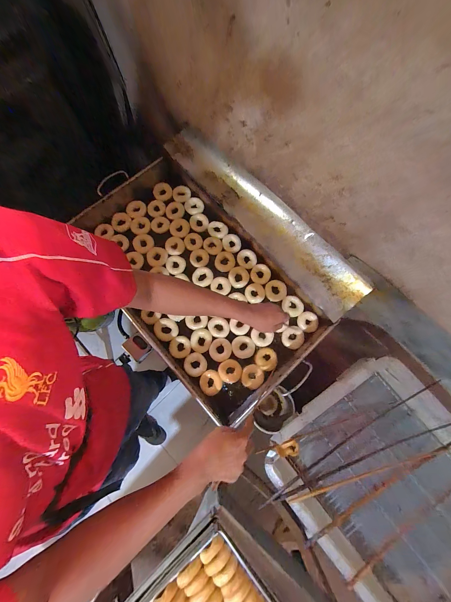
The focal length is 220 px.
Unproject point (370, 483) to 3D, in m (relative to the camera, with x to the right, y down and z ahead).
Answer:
(0.417, 0.524, 0.629)

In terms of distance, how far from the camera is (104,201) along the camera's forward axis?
76.7 cm

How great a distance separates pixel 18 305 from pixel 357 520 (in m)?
0.974

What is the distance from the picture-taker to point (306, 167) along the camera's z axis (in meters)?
0.522

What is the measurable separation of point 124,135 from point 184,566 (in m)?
1.452

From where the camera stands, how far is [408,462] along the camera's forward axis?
23.48 inches

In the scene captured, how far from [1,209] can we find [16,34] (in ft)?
2.784

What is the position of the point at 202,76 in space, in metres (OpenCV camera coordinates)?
(-0.060, -0.580, 0.564)

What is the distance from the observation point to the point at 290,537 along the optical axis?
1.042m

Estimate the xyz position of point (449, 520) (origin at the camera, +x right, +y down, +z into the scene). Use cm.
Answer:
(65.2, 63.7, 63.6)

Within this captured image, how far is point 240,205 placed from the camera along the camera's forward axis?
0.738 metres

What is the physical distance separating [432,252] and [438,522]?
31.79 inches

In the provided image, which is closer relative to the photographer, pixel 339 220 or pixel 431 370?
pixel 339 220

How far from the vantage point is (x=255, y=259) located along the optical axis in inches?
30.55

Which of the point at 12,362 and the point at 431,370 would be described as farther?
the point at 431,370

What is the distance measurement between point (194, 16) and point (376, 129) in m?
0.369

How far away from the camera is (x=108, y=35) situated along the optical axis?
0.560 metres

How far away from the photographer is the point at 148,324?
725 millimetres

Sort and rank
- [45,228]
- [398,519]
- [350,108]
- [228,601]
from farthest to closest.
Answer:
[398,519] → [228,601] → [350,108] → [45,228]

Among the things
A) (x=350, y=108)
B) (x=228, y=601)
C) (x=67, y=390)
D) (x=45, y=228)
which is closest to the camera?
(x=45, y=228)

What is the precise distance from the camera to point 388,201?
442mm

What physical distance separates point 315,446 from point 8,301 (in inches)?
32.43
